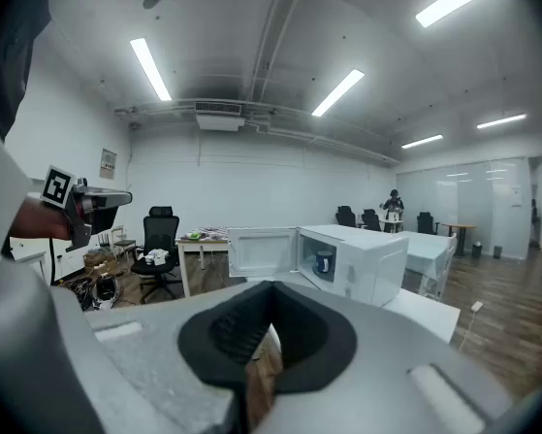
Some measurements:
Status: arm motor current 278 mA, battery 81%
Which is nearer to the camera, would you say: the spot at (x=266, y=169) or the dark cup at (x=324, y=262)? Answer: The dark cup at (x=324, y=262).
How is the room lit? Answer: It's brightly lit by long white light fixtures on the ceiling.
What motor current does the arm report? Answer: 278 mA
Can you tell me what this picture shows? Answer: It's a wide-angle view from a gripper in a white-walled room, with an open white microwave-like box holding a dark mug, plus tables, black office chairs and a person in the background.
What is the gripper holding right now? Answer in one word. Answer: Nothing
